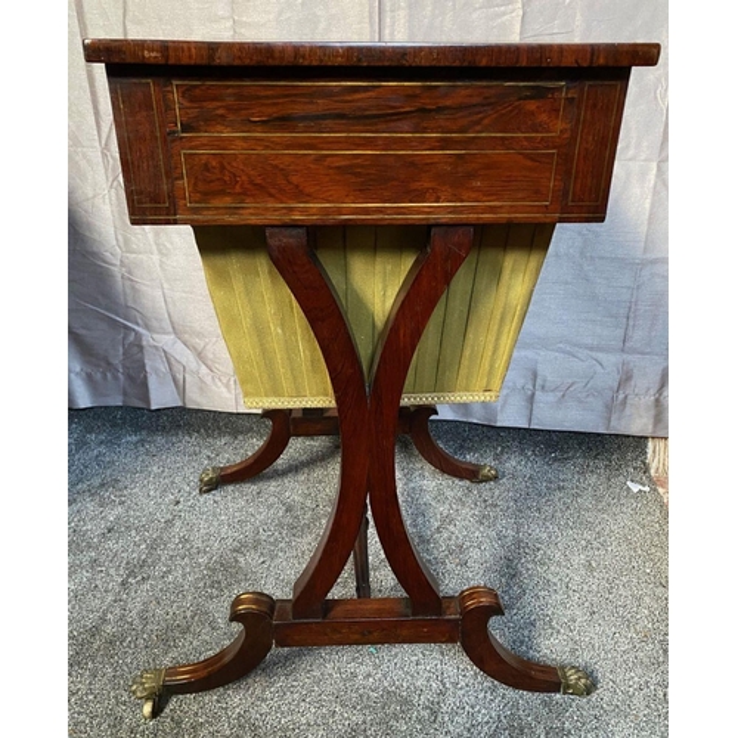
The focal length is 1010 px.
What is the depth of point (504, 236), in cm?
107.8
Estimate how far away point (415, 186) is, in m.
0.935
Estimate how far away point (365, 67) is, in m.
0.881
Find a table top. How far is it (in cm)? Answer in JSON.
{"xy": [368, 52], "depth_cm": 86.7}
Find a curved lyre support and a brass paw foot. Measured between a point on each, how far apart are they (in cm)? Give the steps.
Curved lyre support: at (349, 414), depth ≈ 107.3 cm
Brass paw foot: at (149, 690), depth ≈ 115.8 cm
Gap in the image plane ≈ 39.6 cm
Depth gap = 115.8 - 107.3 = 8.5 cm
Total distance = √(gap in the image plane² + depth gap²) = √(39.6² + 8.5²) = 40.5 cm
